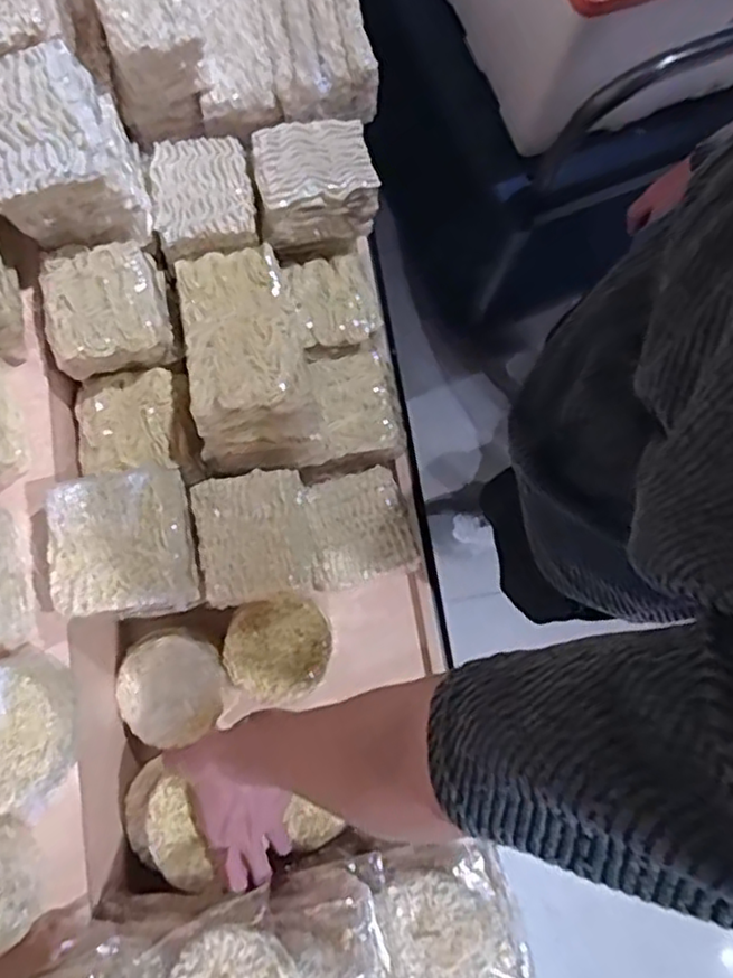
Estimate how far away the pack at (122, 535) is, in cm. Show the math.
Edge pixels: (43, 544), (195, 544)
Real size ≈ 13.7 cm
Apparent size = 195 − 43 = 152 px
Focal length ≈ 750 px
Distance from the camera = focal length × real size ÷ apparent size = 750 × 13.7 ÷ 152 = 67.6 cm
